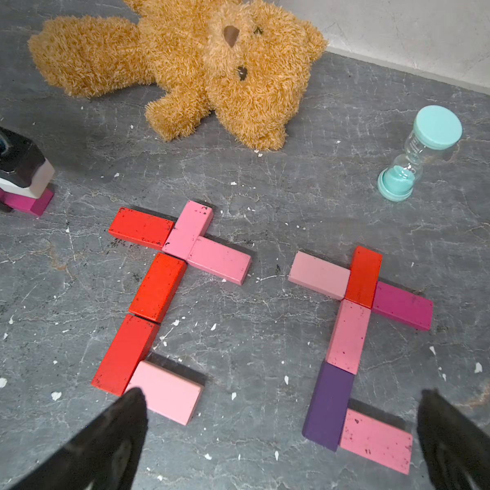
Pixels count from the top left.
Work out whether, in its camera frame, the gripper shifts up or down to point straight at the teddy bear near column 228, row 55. Head up to aim at the teddy bear.
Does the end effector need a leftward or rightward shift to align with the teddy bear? Easy: left.
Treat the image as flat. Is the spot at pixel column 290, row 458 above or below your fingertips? The spot at pixel column 290, row 458 appears below the fingertips in the image.
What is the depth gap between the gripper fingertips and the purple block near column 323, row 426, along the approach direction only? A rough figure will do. Approx. 85mm.
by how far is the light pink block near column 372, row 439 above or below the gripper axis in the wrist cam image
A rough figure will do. Target offset 157mm down.
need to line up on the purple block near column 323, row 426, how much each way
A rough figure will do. 31mm to the right and 148mm down to line up with the purple block near column 323, row 426.
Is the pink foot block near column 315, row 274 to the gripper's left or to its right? Confirmed: right.
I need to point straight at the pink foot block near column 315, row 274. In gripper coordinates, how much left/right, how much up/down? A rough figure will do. In the gripper's own frame, pointing the fingers straight at the pink foot block near column 315, row 274 calls for a shift of 28mm to the right and 64mm down.
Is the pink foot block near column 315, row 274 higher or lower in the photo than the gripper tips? The pink foot block near column 315, row 274 is higher in the photo.
